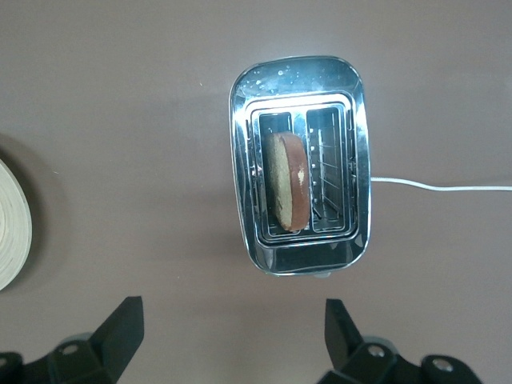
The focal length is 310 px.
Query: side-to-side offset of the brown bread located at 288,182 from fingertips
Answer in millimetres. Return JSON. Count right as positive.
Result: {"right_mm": 42}
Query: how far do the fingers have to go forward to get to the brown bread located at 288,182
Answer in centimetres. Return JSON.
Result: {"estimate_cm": 15}
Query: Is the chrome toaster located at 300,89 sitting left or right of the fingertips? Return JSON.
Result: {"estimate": "right"}
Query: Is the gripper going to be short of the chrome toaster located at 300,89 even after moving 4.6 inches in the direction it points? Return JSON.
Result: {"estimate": true}
